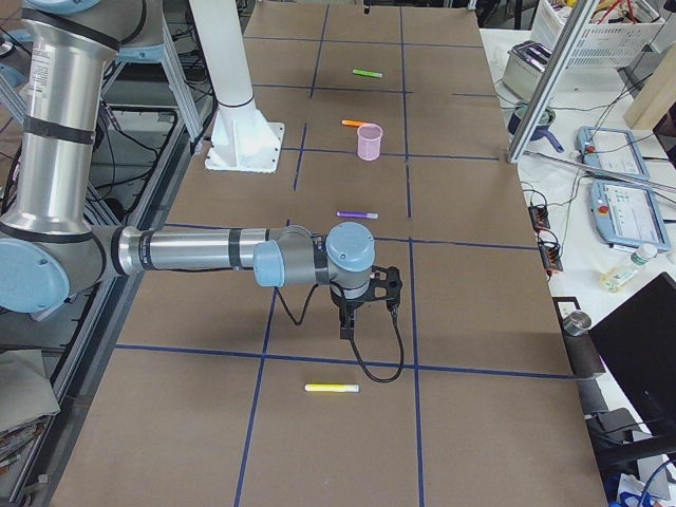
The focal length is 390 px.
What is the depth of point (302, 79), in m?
1.764
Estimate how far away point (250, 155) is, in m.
1.442
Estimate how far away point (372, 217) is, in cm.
129.2
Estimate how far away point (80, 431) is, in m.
0.921
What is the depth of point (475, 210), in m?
1.314
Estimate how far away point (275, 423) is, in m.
0.932
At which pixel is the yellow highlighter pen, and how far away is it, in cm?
(340, 388), 97.0 cm
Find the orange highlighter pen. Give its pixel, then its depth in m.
(344, 121), 1.573 m
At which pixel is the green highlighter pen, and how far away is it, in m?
(360, 72), 1.778 m
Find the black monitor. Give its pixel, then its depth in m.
(636, 338), 0.857 m
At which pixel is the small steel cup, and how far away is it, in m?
(577, 323), 1.090 m
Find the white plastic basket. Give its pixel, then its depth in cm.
(600, 43), 187.7 cm
